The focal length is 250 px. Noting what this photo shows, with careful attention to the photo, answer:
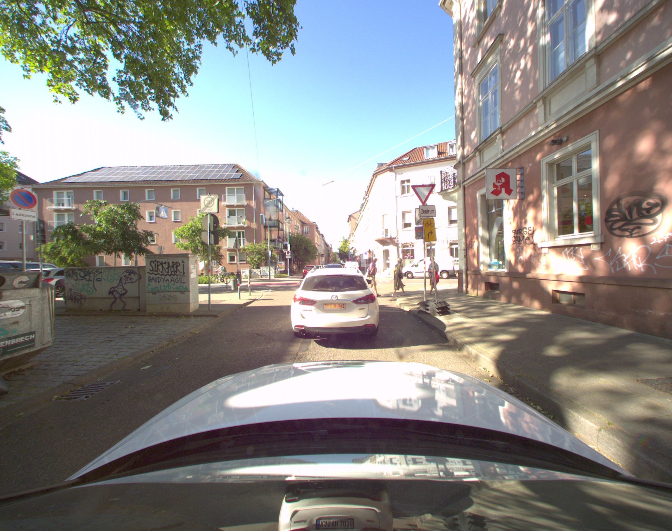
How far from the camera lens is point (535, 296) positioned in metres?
6.27

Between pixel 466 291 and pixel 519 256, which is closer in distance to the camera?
pixel 519 256

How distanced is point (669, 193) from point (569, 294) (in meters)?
2.54

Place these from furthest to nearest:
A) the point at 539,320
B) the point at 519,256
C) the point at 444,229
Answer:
the point at 444,229 > the point at 519,256 > the point at 539,320

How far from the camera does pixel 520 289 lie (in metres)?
6.79

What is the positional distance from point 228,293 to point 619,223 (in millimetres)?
14184

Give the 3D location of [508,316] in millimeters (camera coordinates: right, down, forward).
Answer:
(3997, 1157, 5767)

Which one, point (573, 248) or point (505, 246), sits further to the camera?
point (505, 246)

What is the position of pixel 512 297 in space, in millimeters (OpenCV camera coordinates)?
(5036, 891, 7112)

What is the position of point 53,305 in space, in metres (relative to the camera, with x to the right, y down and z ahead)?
(-4.70, 0.66, 4.30)

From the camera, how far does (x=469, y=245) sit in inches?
375

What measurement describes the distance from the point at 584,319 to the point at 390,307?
4865 millimetres

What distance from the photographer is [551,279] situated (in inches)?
228

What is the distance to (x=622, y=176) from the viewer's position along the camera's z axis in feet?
14.1

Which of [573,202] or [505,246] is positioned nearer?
[573,202]

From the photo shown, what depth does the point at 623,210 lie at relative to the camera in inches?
169

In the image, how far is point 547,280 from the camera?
5.88 meters

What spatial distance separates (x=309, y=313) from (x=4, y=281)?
4359 mm

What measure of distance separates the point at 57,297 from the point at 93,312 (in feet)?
16.2

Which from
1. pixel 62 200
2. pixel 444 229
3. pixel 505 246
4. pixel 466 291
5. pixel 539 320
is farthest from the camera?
pixel 62 200

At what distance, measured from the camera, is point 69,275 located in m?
8.28

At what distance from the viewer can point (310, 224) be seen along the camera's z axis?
223ft

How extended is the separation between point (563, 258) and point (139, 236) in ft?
61.0
